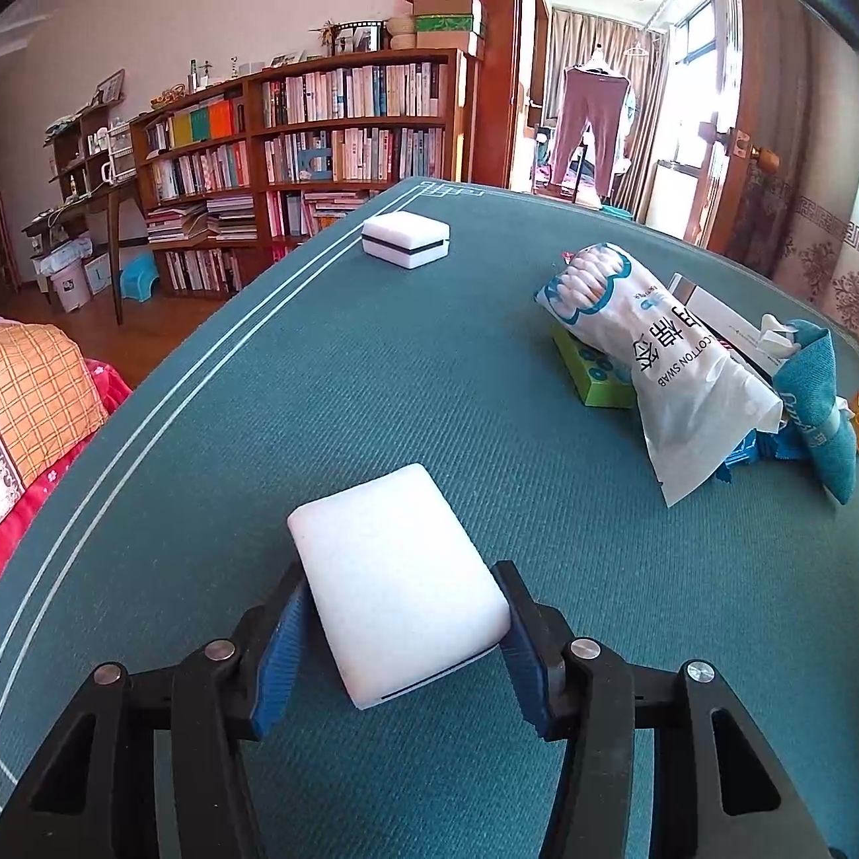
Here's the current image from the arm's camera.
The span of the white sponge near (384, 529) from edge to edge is 4.3cm.
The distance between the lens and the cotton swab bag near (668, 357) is 13.6cm.
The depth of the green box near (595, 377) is 17.5cm.
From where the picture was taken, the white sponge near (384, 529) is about 10.8cm away.
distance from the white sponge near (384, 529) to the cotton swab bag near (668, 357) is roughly 12.9cm
